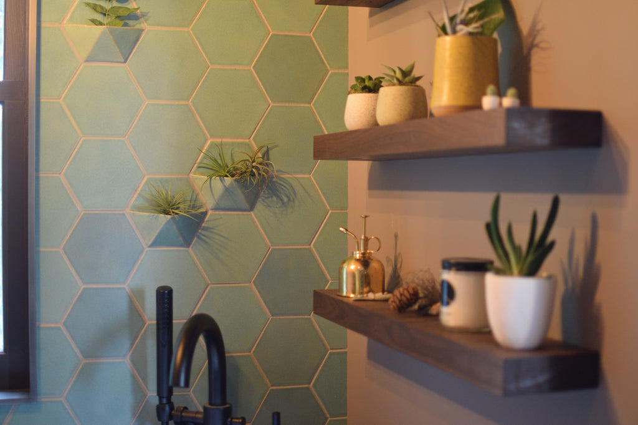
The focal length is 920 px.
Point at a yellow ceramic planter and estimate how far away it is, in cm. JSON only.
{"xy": [462, 72], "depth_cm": 138.9}
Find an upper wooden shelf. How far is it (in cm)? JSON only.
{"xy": [466, 135], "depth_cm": 130.3}
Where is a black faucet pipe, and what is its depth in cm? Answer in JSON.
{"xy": [212, 351], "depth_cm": 184.7}
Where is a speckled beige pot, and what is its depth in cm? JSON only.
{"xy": [400, 104], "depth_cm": 157.7}
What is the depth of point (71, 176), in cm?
201.4
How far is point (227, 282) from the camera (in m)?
2.103
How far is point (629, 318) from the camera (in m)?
1.252
